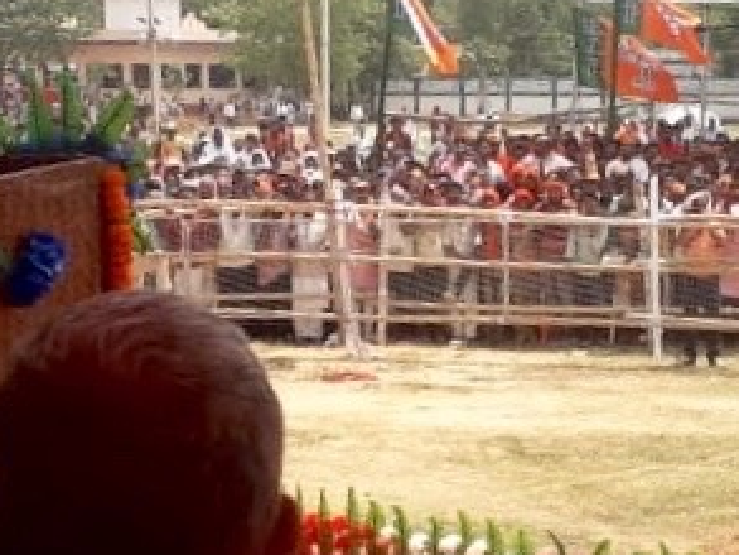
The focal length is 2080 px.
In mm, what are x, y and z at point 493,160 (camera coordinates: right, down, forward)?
(1042, -990, 17512)

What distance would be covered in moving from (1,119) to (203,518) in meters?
2.07

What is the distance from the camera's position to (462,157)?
59.1ft

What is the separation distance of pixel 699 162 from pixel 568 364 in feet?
20.2

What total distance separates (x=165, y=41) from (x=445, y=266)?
418cm

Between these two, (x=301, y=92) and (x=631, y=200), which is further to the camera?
(x=301, y=92)

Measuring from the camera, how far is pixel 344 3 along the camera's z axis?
1107 inches

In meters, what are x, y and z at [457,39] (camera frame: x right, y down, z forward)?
(1.30, -3.51, 30.60)

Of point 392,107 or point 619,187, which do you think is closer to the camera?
point 619,187

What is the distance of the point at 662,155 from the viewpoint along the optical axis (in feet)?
60.7

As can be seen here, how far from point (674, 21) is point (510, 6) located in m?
14.8

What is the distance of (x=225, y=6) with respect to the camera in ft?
76.9

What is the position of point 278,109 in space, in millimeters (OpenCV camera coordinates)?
(-1148, -2151, 26926)

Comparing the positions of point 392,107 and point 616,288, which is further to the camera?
point 392,107

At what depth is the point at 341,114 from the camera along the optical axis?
3199cm

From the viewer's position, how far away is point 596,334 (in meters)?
13.1

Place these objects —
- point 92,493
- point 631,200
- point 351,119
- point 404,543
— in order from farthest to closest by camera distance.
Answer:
point 351,119
point 631,200
point 404,543
point 92,493

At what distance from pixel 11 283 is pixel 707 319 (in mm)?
9560

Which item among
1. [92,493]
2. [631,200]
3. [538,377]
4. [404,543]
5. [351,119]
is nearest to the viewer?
[92,493]

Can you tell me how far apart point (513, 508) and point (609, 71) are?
9.70 metres

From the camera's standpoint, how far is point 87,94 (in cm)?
334

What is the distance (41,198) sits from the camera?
293cm

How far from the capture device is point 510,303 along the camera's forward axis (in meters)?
12.9
